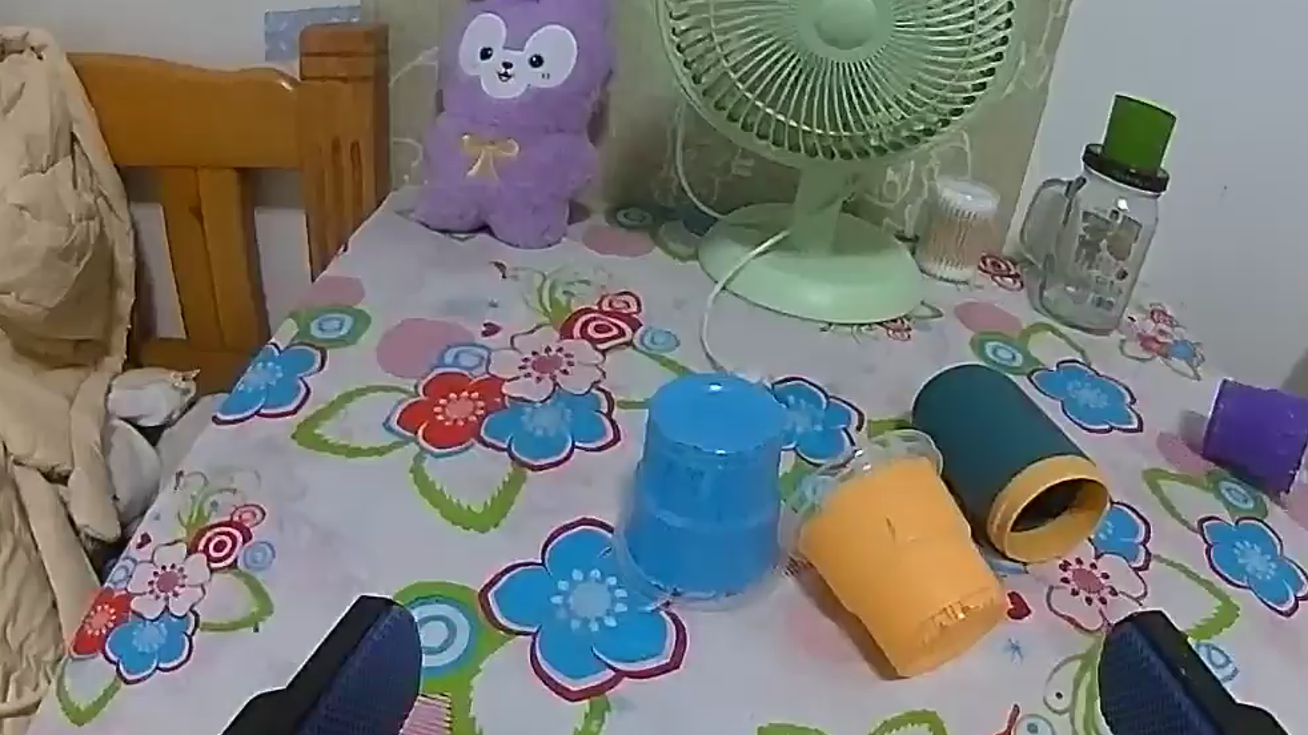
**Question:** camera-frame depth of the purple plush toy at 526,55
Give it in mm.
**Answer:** 548

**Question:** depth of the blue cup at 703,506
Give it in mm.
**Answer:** 310

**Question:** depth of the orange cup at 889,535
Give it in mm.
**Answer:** 307

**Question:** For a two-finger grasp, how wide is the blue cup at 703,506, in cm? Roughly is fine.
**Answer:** 6

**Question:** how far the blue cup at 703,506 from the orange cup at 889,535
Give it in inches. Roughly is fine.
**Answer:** 3

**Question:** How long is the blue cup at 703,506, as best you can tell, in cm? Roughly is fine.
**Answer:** 9

